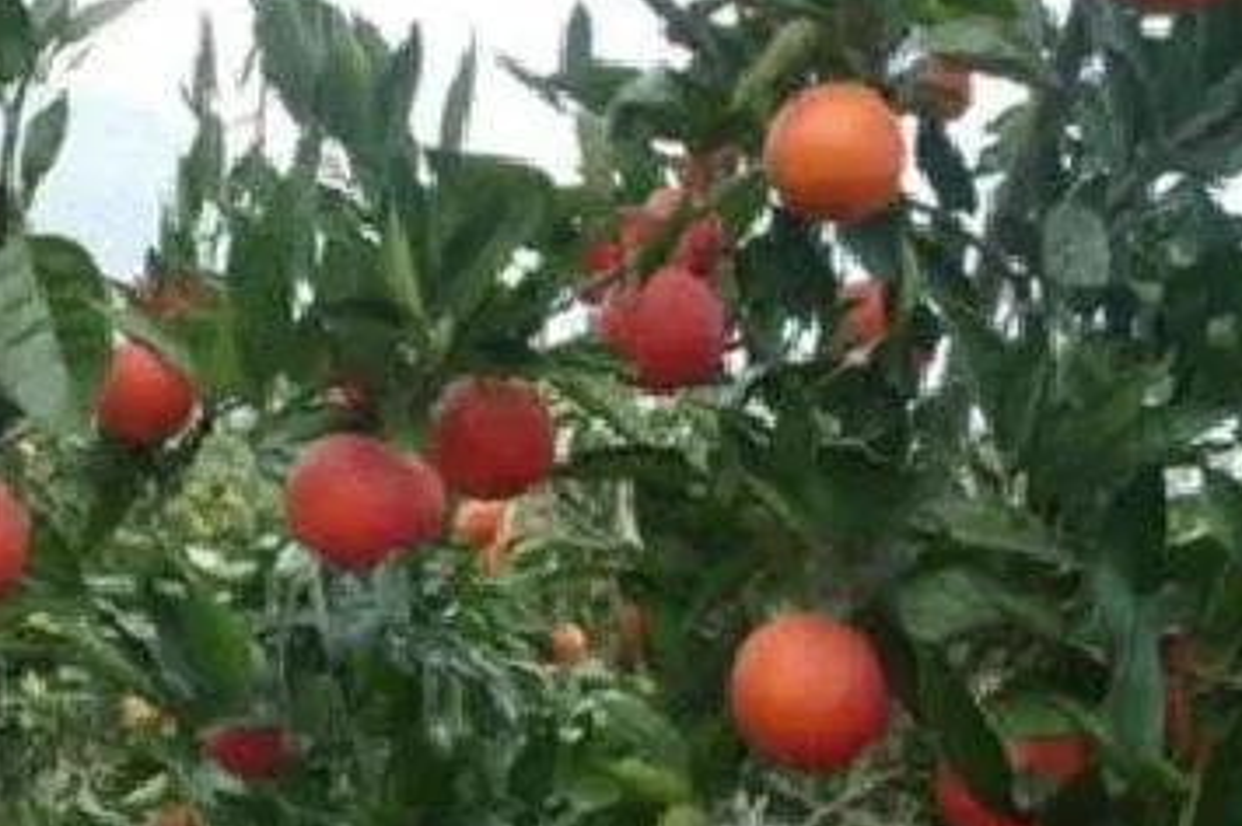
[INFO] the green leaf at column 47, row 327 depth from viewpoint (feet): 5.2
